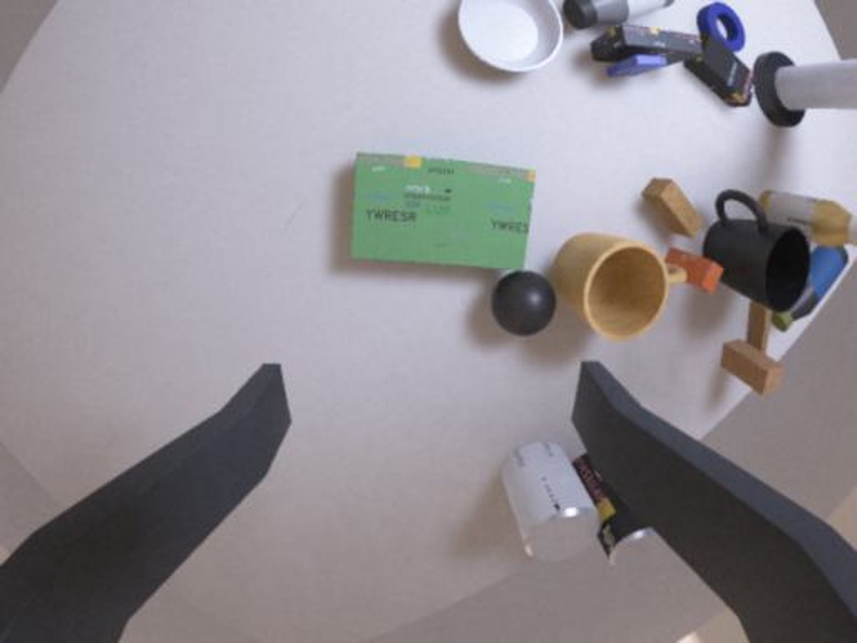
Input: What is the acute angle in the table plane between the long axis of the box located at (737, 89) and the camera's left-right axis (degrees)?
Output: 24 degrees
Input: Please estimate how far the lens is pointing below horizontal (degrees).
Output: 70 degrees
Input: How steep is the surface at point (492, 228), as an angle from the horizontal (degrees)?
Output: 0 degrees
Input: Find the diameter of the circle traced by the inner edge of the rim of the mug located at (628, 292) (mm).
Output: 69 millimeters
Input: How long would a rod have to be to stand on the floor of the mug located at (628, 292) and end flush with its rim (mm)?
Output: 69 millimeters
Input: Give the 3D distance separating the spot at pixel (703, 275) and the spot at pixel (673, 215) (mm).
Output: 59 millimeters
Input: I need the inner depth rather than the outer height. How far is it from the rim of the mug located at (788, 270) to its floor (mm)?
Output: 91 millimeters
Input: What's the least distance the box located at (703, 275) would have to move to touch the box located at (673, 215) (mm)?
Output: 13 millimeters
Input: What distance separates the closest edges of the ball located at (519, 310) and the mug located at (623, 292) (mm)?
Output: 8 millimeters
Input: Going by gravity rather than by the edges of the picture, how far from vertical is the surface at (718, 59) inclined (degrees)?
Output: 89 degrees
